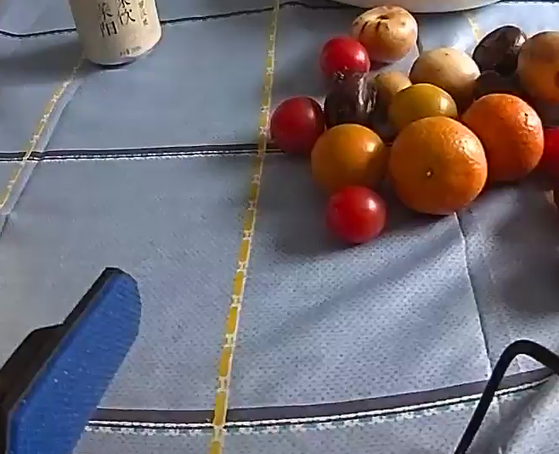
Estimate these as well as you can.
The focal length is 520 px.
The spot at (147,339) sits 0.214 m from the camera.
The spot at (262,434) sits 0.178 m from the camera.
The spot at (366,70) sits 0.313 m from the camera.
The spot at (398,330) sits 0.204 m from the camera.
